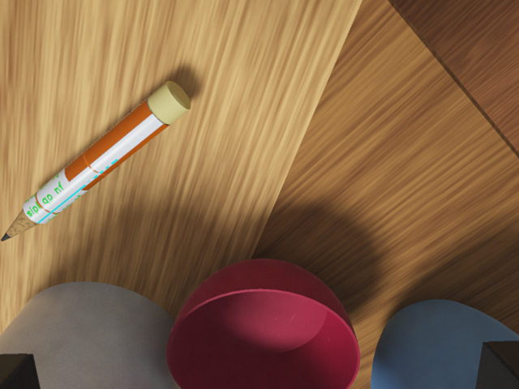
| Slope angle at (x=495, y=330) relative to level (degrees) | 78 |
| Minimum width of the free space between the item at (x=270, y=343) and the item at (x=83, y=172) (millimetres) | 74 |
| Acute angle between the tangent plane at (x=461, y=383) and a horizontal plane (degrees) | 89 |
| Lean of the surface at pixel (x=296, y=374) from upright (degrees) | 20 |
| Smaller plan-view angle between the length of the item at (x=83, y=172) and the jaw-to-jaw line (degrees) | 36 |
